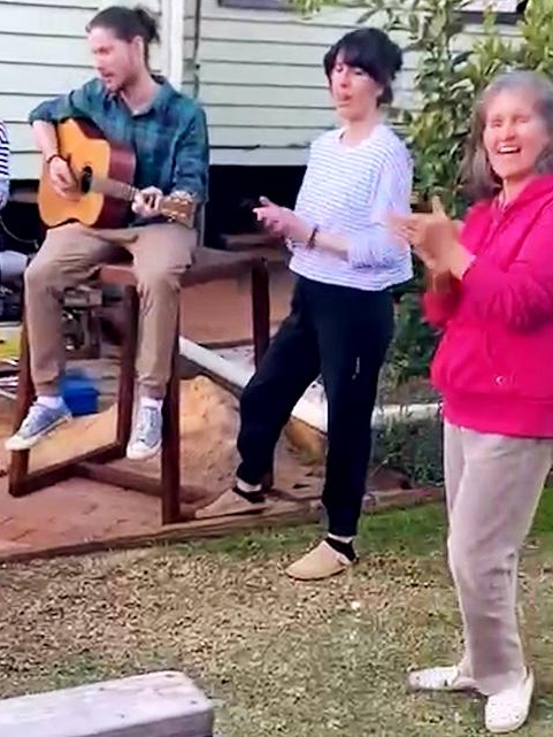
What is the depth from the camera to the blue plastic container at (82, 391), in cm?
535.2
